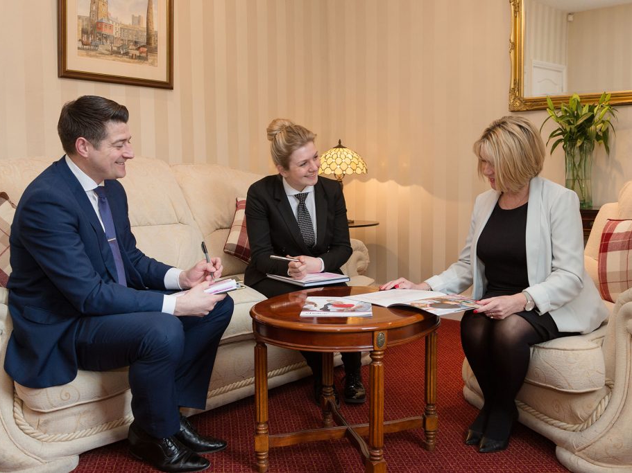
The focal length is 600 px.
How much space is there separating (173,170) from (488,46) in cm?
206

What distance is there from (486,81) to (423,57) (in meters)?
0.50

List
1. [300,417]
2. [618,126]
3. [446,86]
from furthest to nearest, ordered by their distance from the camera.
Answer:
1. [446,86]
2. [618,126]
3. [300,417]

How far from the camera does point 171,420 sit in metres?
1.86

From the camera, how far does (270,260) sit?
2.49m

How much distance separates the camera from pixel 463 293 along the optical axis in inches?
156

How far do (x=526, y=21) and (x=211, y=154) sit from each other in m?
2.04

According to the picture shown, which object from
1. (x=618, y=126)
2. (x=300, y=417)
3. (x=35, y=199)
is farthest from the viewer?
(x=618, y=126)

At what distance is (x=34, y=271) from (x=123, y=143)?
50 centimetres

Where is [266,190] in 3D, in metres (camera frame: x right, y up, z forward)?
(-0.21, 0.20, 2.60)

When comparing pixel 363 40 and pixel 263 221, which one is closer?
pixel 263 221

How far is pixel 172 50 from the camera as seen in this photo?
3489 mm

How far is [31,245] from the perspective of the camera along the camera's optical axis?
177 centimetres

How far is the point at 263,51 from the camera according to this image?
13.4 feet

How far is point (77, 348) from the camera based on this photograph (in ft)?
6.02

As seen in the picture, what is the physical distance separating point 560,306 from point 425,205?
215 cm

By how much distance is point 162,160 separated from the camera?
340 centimetres

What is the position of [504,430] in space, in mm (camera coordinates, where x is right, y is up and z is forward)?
(634, -656, 2047)

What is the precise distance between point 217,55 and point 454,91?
1530 millimetres

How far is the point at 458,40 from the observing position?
384cm

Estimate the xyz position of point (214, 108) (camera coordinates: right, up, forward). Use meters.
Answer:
(-0.64, 0.81, 3.77)

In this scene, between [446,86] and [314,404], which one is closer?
[314,404]

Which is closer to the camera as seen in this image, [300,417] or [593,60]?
[300,417]
